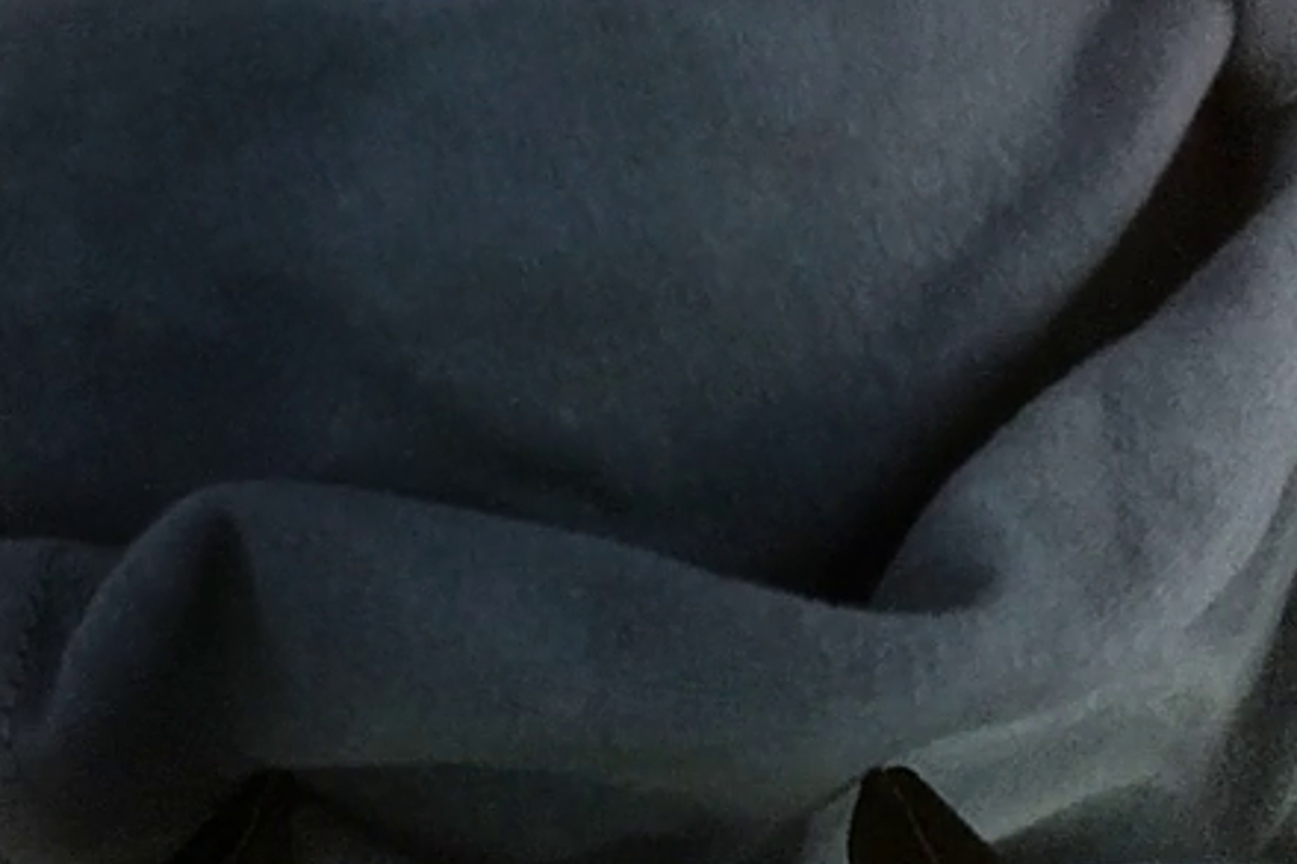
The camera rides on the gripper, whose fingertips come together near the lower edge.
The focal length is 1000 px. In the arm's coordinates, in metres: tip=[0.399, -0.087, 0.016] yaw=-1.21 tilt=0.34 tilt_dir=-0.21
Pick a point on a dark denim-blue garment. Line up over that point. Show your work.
Dark denim-blue garment: pixel (591, 367)
Spot straight below the gripper: (579, 820)
Offset right in the picture ≈ 0.003 m
Offset up in the picture ≈ 0.047 m
Picture right, in the arm's axes = (cos(yaw), sin(yaw)) = (cos(-1.21), sin(-1.21)) = (0.353, -0.936)
Picture up, in the arm's axes = (-sin(yaw), cos(yaw)) = (0.936, 0.353)
Move = offset right * picture right + offset up * picture up = 0.003 * (0.353, -0.936) + 0.047 * (0.936, 0.353) = (0.045, 0.014) m
Goal = tip + move = (0.399, -0.087) + (0.045, 0.014) = (0.444, -0.073) m
Length of the move = sqrt(0.045^2 + 0.014^2) = 0.047 m
Lined up to begin with (within 0.02 m)? 0.047 >= 0.02, so no
